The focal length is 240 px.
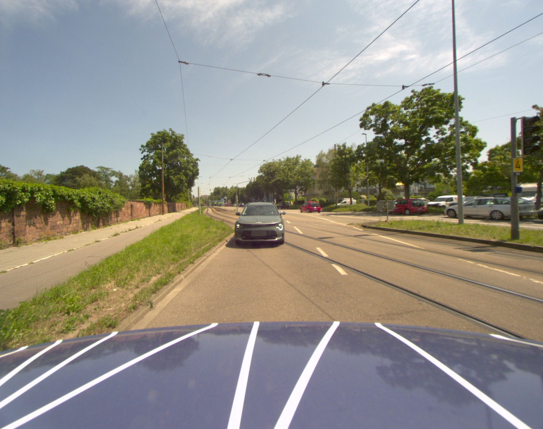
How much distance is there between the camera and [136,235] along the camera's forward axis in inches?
503

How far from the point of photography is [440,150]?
871 inches

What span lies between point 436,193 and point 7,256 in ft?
219

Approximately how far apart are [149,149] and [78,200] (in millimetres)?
35376

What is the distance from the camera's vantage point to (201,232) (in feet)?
41.2

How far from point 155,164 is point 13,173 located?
201 ft

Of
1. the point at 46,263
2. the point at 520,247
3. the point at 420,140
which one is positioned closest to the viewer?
the point at 46,263

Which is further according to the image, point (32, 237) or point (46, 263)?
point (32, 237)

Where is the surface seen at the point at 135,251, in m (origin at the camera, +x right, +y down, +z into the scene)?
(-4.36, 1.16, 7.34)

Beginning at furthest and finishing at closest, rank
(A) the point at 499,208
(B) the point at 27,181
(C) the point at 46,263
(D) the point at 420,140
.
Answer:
(B) the point at 27,181
(D) the point at 420,140
(A) the point at 499,208
(C) the point at 46,263

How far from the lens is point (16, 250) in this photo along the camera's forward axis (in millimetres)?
8315

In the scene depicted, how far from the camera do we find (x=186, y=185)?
46.1m

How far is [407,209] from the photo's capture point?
2196 centimetres

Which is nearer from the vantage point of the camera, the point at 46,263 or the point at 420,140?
the point at 46,263

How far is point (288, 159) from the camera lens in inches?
2192

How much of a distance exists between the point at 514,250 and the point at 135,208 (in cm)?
2578

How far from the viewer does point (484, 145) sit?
20.3 metres

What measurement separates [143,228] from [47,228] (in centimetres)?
597

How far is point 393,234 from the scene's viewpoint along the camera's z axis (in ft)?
35.8

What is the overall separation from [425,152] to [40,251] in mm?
28378

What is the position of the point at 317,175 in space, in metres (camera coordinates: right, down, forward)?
(11.14, -9.73, 59.37)

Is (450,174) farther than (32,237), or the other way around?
(450,174)

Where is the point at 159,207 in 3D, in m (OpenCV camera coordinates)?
(-16.34, -1.00, 33.25)
